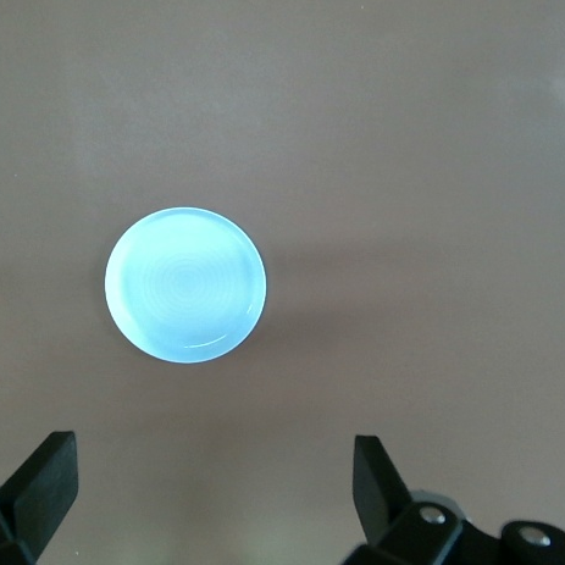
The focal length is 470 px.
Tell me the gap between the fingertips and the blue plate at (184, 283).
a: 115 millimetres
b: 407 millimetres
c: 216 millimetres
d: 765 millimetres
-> b: 407 millimetres
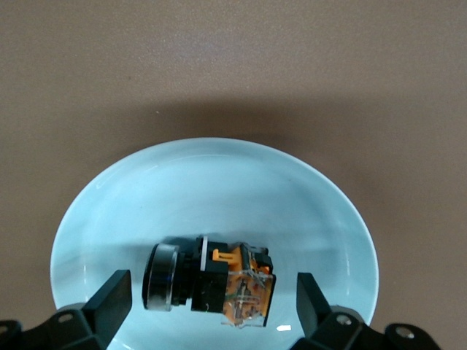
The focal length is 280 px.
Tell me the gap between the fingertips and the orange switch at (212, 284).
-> 17 millimetres
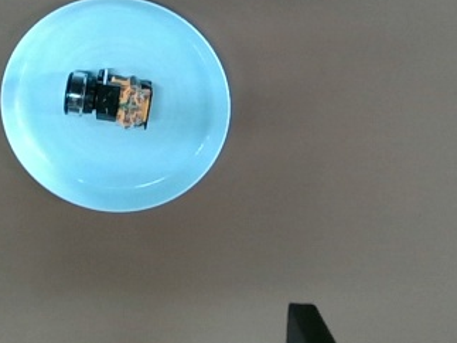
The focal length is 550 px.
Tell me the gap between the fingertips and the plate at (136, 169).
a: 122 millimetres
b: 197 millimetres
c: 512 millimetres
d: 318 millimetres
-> d: 318 millimetres
